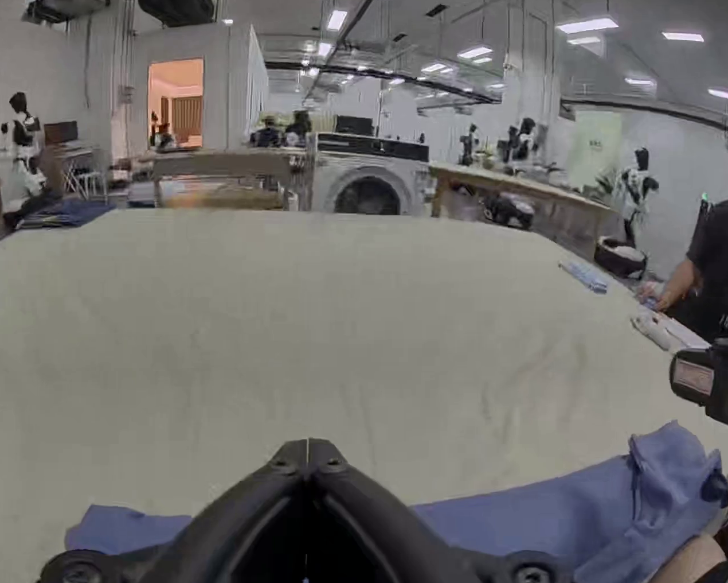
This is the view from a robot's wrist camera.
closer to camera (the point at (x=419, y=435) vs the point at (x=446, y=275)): the point at (x=419, y=435)
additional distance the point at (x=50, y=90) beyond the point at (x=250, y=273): 85.9 inches
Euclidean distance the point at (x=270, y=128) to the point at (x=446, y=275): 99.3 inches
